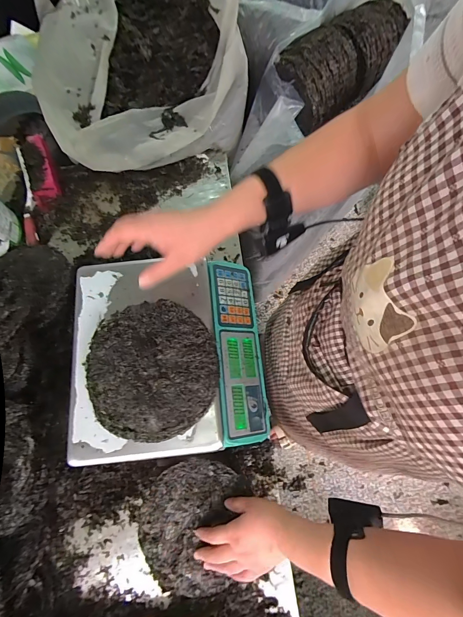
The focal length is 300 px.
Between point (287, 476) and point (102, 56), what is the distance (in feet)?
4.777

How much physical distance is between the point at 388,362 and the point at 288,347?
0.992 feet

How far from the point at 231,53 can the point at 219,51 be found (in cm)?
8.3

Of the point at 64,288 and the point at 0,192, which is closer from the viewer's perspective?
the point at 64,288

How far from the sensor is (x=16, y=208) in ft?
2.615

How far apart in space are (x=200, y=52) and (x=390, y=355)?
1005 mm

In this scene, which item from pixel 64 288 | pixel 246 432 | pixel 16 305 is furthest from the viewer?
pixel 64 288

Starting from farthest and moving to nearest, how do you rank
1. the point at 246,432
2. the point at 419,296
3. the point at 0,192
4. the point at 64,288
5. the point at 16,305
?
the point at 0,192
the point at 64,288
the point at 16,305
the point at 246,432
the point at 419,296

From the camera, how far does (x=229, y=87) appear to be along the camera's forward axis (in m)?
0.787

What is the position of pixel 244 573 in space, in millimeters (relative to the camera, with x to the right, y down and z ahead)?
(20, 395, 451)

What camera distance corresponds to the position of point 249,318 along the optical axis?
1.893 ft

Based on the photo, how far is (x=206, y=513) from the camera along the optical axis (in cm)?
51.6

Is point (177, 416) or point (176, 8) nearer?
point (177, 416)

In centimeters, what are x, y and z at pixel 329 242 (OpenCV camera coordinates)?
(47.5, -32.1, 147.3)

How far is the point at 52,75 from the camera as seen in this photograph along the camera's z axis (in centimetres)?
76.6

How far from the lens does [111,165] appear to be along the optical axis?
74.9 centimetres

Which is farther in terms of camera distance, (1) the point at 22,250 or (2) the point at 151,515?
(1) the point at 22,250

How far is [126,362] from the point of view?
45.8 cm

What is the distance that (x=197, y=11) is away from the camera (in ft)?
2.710

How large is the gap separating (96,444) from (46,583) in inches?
13.06

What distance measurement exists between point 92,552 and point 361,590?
49.8cm

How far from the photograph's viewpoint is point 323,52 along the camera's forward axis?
77.7 centimetres

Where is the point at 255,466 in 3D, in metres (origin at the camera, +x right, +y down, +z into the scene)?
(0.048, 0.317, 0.609)
